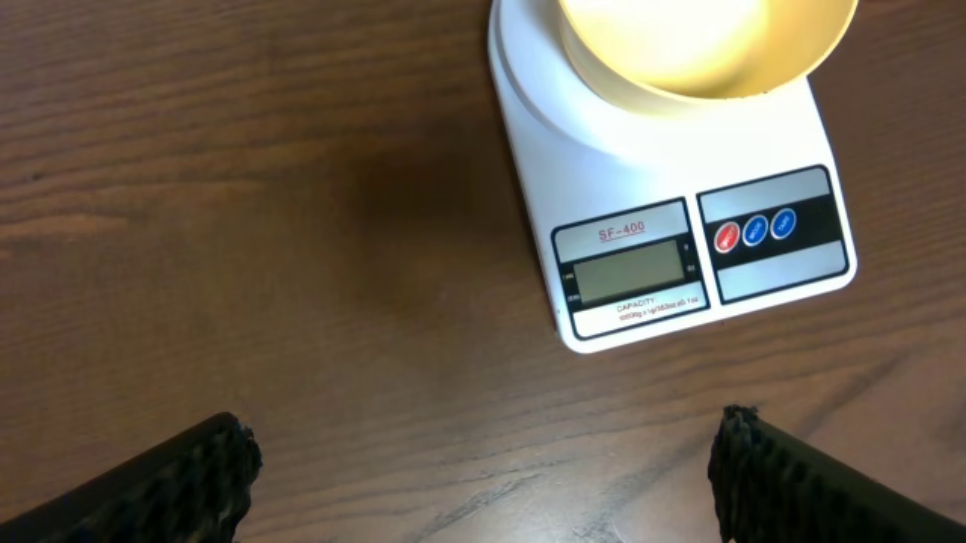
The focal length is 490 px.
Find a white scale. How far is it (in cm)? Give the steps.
Pixel: (686, 205)
Edge pixels: (521, 182), (815, 108)
Size in the image = √((815 − 521)² + (182 − 108)²) = 303 px
Actual size ≈ 15.1 cm
Depth = focal length × actual size ÷ size in the image = 490 × 15.1 ÷ 303 = 24.4 cm
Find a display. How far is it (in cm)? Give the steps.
Pixel: (642, 269)
Edge pixels: (577, 284), (679, 259)
Size in the image = √((679 − 577)² + (284 − 259)²) = 105 px
Actual size ≈ 5.1 cm
Depth = focal length × actual size ÷ size in the image = 490 × 5.1 ÷ 105 = 23.8 cm
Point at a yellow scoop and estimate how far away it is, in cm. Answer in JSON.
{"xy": [686, 50], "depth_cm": 22.1}
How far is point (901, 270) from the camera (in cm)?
25.4
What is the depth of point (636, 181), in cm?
23.4
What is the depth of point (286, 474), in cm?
23.8
